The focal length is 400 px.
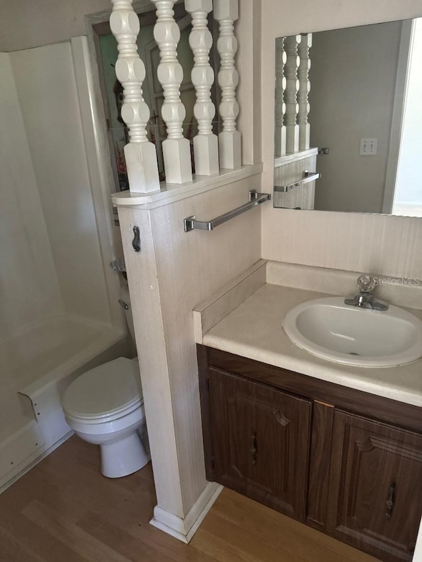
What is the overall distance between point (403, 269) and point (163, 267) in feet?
2.70

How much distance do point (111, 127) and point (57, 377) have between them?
119cm

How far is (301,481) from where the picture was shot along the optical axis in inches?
50.5

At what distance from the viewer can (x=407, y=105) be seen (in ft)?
4.00

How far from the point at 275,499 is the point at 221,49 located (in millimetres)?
1500

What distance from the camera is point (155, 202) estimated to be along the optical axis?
3.36 feet

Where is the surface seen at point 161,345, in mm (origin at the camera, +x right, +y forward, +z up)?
(-143, 1181, -189)

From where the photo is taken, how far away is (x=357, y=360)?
43.1 inches

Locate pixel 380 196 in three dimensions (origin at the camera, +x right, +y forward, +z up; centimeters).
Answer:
(56, 134, 28)

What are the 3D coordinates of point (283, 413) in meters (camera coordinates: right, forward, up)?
(0.22, 1.23, -0.40)

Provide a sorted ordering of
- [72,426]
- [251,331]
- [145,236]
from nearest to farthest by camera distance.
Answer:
[145,236]
[251,331]
[72,426]

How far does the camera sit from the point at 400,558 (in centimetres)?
118

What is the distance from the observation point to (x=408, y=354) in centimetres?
110

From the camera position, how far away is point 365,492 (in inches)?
45.9

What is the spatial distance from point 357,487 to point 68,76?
2050 millimetres

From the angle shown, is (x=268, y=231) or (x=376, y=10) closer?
(x=376, y=10)

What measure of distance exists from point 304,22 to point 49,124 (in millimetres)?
1390

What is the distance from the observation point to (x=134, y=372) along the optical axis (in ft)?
5.92

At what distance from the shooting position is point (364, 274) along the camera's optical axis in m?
1.42

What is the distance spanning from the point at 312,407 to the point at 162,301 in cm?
53

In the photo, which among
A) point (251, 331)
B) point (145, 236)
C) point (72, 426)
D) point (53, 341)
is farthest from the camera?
point (53, 341)

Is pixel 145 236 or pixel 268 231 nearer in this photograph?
pixel 145 236
